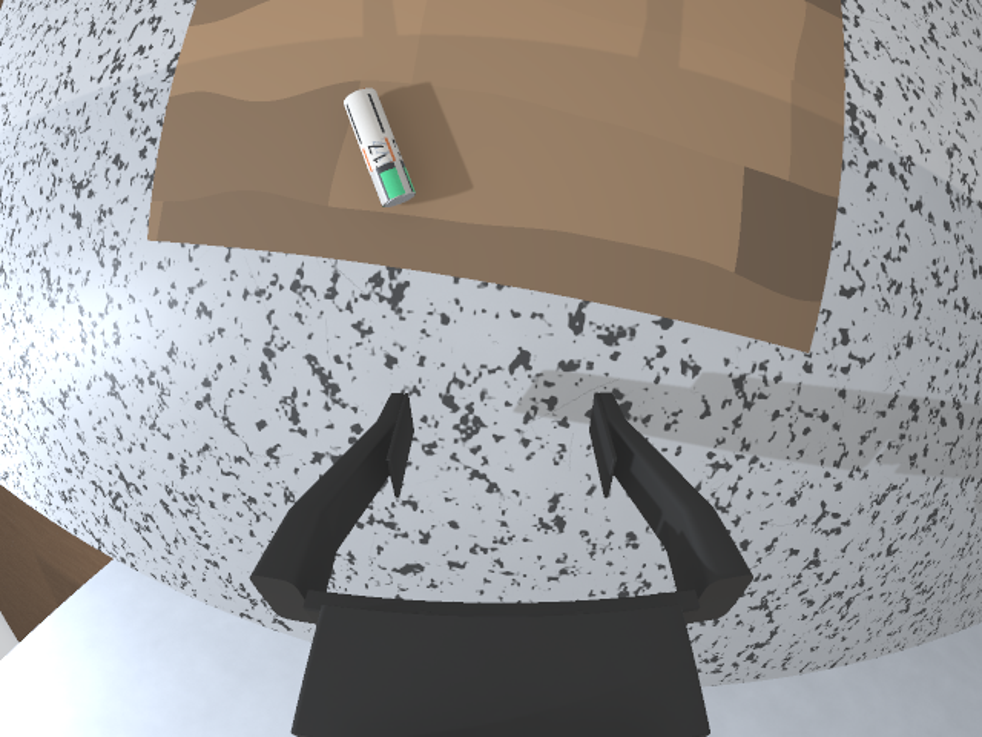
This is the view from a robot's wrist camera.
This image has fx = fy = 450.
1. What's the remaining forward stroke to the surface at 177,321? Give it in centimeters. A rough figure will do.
4 centimeters.
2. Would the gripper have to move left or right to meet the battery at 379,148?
Left.
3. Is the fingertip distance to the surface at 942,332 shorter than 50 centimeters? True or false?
True.
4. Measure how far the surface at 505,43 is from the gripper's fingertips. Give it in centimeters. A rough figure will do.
15 centimeters.
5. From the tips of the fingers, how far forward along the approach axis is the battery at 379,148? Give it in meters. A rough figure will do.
0.04 meters.
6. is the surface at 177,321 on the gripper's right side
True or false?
False.
